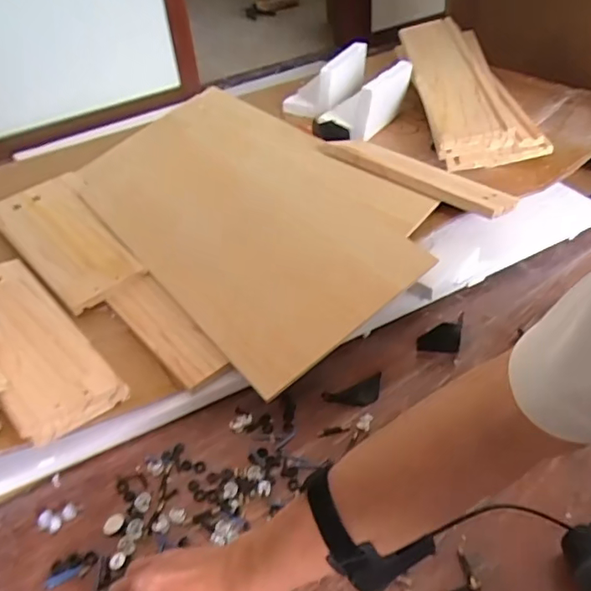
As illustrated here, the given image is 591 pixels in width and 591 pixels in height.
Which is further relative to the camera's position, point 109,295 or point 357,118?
point 357,118

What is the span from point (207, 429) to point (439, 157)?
1.838ft

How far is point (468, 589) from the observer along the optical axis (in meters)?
0.481

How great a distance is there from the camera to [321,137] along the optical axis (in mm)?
899

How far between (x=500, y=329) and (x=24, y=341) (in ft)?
1.975

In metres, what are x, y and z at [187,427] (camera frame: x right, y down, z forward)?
(-0.129, 0.158, 0.646)

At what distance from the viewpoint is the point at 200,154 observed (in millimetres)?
913

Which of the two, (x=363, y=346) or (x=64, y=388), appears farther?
(x=363, y=346)

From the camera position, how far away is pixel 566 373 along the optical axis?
258 mm

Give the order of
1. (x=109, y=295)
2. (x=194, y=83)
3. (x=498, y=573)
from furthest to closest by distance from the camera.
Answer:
(x=194, y=83)
(x=109, y=295)
(x=498, y=573)

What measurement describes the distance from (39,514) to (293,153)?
0.629m

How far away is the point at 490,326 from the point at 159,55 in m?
1.287

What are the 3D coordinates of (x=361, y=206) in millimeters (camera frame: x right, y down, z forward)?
(96, -130, 785)

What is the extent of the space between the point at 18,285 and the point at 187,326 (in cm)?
23.2

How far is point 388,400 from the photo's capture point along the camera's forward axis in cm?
65.2

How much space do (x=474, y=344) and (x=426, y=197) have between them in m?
0.213

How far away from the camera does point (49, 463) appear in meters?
0.596

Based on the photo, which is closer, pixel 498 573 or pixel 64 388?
pixel 498 573

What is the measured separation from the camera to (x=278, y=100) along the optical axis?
1038 millimetres

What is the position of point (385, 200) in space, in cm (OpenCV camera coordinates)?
(13.1, -13.9, 78.5)

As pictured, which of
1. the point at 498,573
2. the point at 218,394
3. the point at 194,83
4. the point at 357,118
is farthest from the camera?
the point at 194,83

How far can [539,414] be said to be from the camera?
276 millimetres

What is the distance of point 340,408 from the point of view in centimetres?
64.7
